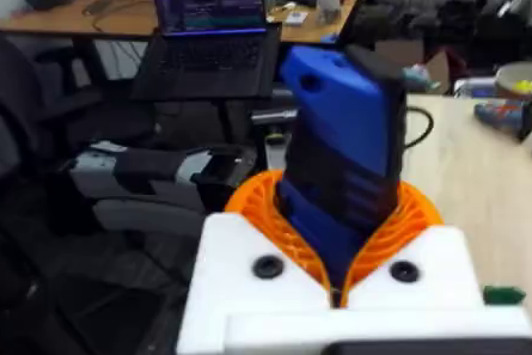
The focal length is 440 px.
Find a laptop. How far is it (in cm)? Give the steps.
Position in the image: (209, 60)
Endpoints: (158, 27), (279, 27)
Size in pixels = 279 − 158 = 121 px
True size ≈ 33.6 cm
Distance from the camera = focal length × true size ÷ size in pixels = 440 × 33.6 ÷ 121 = 122.2 cm
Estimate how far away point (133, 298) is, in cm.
154.7
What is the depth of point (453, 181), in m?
0.758
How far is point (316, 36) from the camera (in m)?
1.524
